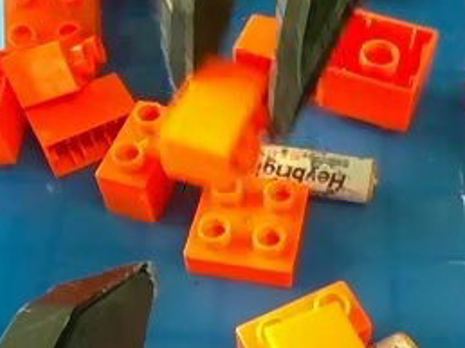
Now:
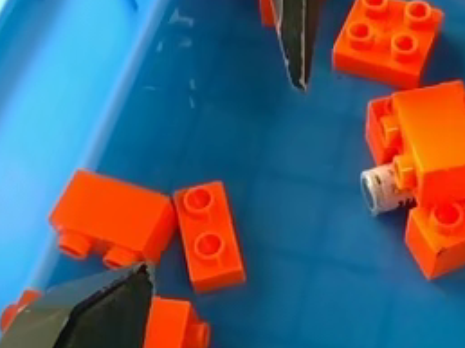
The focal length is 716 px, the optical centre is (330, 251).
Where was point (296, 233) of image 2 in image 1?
out of view
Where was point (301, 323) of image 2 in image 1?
out of view
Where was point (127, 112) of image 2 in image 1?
out of view
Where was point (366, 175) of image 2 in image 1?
out of view
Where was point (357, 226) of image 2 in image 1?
out of view
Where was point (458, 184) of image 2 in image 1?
out of view
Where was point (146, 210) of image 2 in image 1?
out of view
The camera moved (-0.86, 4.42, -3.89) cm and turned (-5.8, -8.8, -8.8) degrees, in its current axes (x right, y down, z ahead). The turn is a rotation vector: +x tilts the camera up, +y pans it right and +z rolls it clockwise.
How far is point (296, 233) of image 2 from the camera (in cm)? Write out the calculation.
Same point in image 1: out of view, so can't triangulate
Estimated depth ≈ 21.5 cm
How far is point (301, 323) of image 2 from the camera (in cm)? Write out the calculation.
Same point in image 1: out of view, so can't triangulate
Estimated depth ≈ 20.2 cm
